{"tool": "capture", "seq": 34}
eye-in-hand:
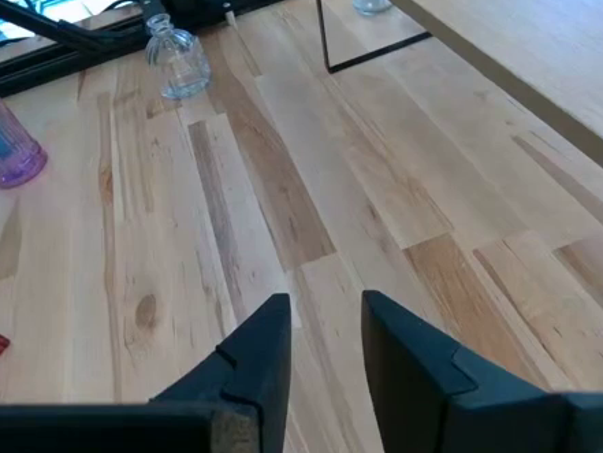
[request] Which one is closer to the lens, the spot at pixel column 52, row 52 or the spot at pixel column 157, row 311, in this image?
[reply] The spot at pixel column 157, row 311.
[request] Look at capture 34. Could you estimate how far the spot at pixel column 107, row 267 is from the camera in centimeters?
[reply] ~37.3 centimeters.
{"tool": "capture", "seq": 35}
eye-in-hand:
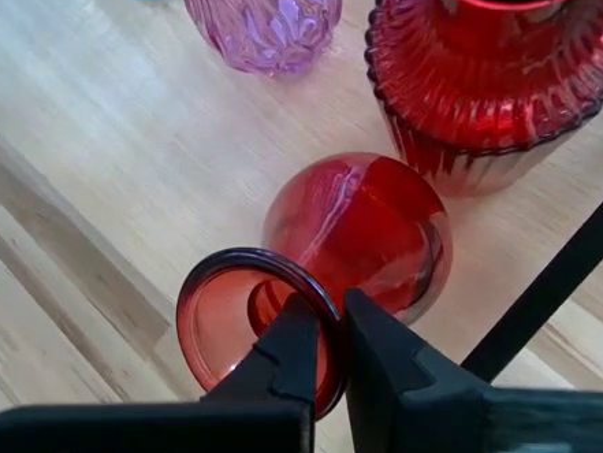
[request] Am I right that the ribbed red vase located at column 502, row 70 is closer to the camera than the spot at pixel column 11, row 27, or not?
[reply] Yep.
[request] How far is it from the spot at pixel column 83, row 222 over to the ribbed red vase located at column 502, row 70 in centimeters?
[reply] ~41.2 centimeters.
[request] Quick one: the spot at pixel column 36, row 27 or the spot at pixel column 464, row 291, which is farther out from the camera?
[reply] The spot at pixel column 36, row 27.
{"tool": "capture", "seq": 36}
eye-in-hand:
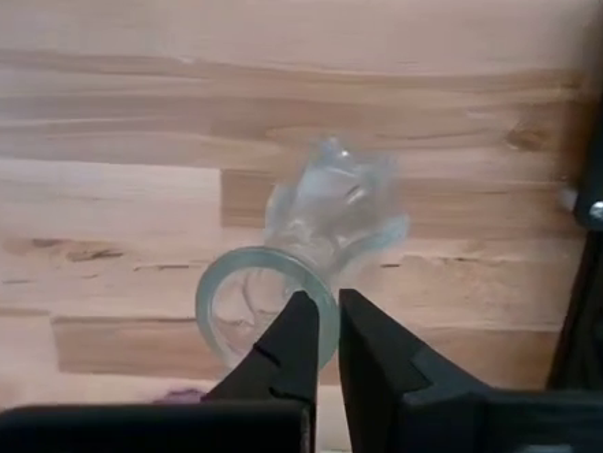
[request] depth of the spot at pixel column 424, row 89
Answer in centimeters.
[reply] ~22.2 centimeters.
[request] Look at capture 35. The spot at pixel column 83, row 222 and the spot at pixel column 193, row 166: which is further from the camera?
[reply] The spot at pixel column 83, row 222.
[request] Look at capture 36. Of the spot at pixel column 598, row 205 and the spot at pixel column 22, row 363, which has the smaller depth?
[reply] The spot at pixel column 598, row 205.
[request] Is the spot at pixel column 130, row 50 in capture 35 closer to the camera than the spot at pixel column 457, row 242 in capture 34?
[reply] Yep.
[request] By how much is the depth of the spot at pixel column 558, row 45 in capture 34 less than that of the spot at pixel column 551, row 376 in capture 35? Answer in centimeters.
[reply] 8.6 centimeters.
